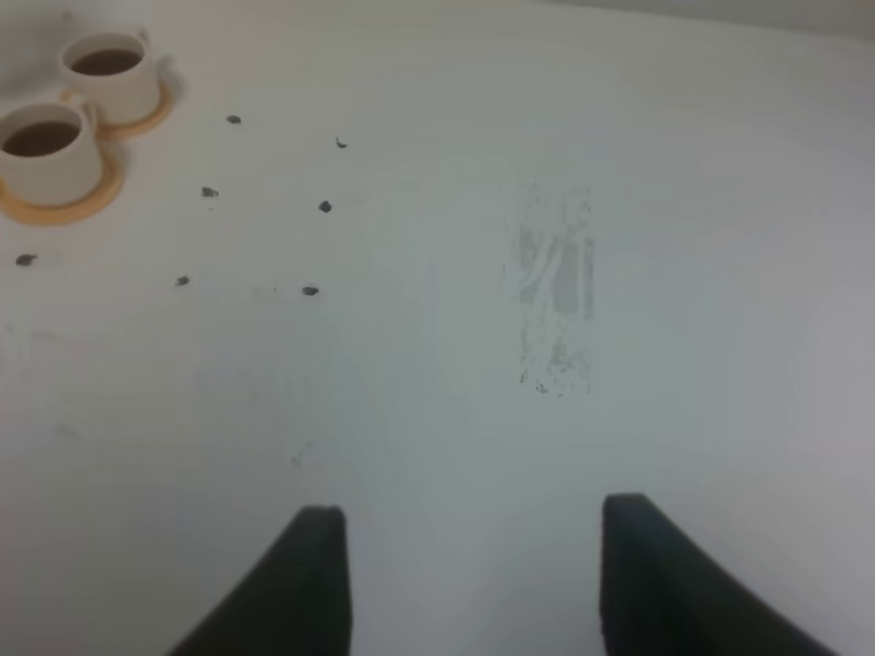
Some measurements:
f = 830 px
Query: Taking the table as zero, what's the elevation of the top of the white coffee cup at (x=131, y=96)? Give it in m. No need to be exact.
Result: 0.04 meters
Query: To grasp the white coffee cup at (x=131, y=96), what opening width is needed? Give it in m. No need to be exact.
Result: 0.05 meters
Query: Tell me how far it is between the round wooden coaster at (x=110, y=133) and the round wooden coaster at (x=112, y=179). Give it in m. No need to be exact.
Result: 0.04 meters
